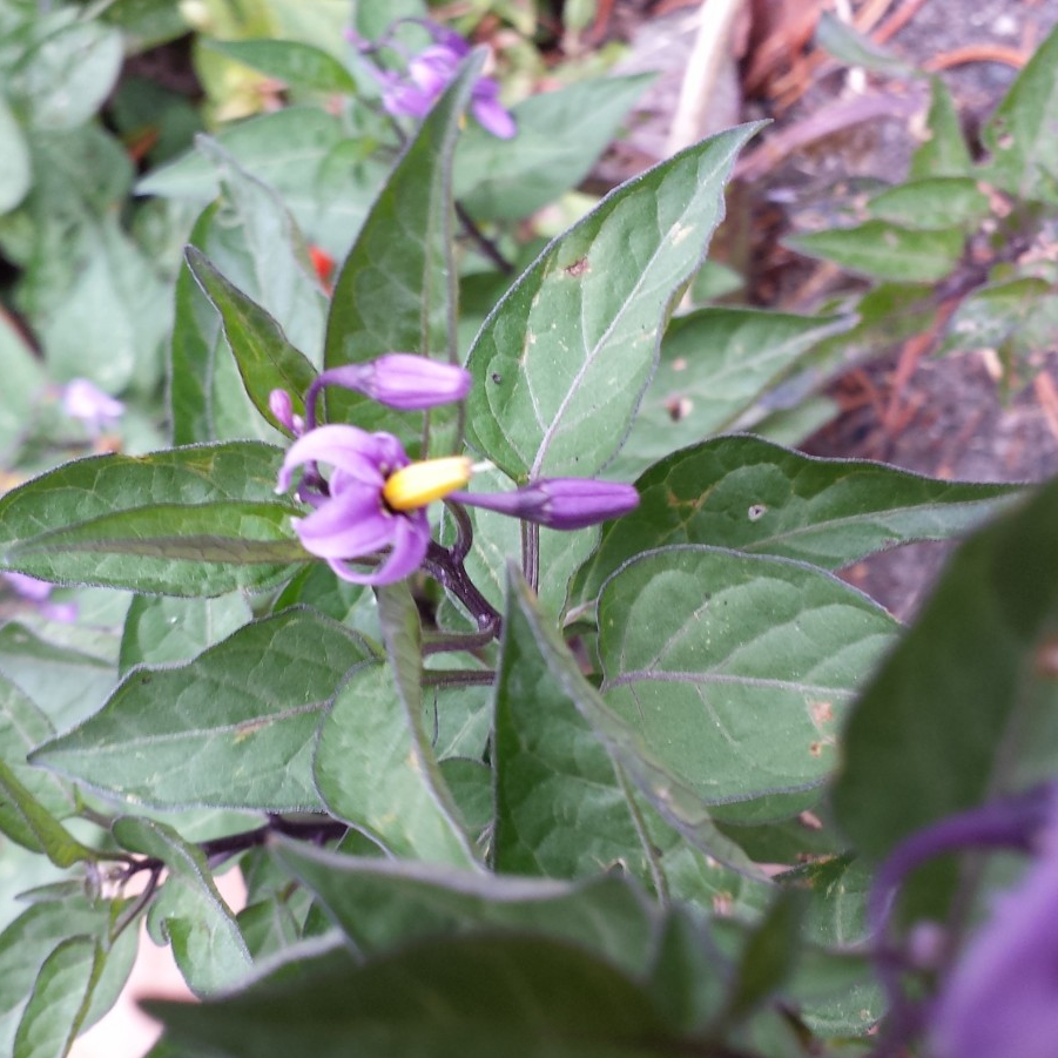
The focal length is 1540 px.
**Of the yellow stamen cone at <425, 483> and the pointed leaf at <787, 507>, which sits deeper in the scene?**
The pointed leaf.

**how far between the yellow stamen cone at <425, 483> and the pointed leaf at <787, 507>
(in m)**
~0.037 metres.

